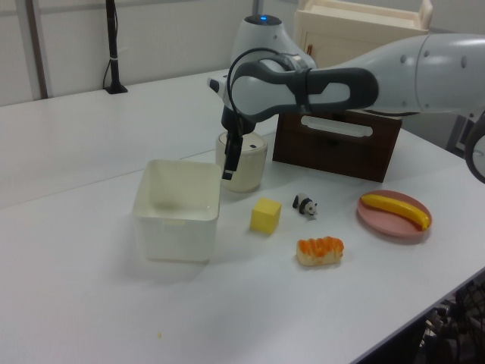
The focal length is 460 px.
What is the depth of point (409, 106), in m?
0.672
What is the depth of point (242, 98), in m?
0.767
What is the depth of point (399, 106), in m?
0.678
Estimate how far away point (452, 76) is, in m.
0.604
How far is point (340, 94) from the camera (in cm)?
68.1
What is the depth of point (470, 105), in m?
0.619
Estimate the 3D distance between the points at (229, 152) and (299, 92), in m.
0.274
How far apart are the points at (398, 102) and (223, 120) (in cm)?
39.1
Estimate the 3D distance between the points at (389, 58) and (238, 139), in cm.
38.8
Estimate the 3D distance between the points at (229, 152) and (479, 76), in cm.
49.5
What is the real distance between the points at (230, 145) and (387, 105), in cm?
35.8
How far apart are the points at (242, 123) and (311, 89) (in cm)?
26.4
